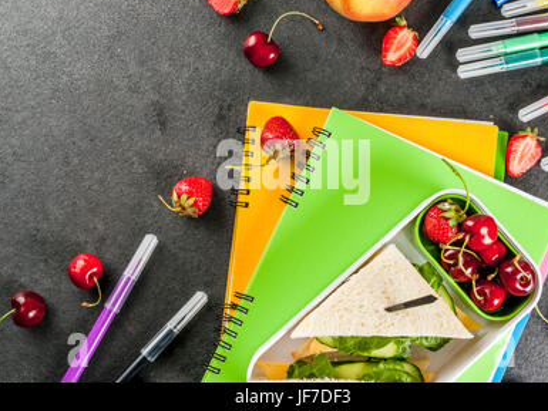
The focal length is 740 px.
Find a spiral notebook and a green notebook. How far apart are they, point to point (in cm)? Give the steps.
Spiral notebook: at (262, 282), depth ≈ 48.3 cm
Green notebook: at (355, 229), depth ≈ 48.4 cm
Gap in the image plane ≈ 7.0 cm
Depth gap = 48.4 - 48.3 = 0.1 cm
Total distance = sqrt(gap in the image plane^2 + depth gap^2) = sqrt(7.0^2 + 0.1^2) = 7.0 cm
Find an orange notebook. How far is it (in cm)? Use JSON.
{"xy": [305, 118], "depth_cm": 50.6}
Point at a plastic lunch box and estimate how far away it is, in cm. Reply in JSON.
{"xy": [417, 255], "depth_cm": 46.4}
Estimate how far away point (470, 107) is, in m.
0.51
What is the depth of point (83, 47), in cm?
51.2
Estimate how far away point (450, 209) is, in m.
0.44
